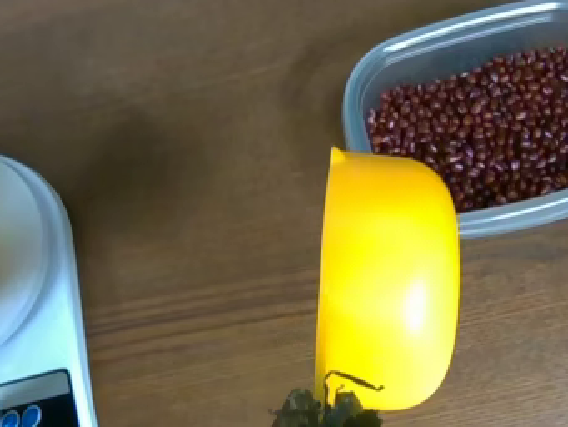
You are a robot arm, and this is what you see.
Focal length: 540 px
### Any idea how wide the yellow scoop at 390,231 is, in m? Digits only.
0.026

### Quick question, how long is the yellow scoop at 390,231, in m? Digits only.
0.049

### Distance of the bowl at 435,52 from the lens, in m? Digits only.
0.310

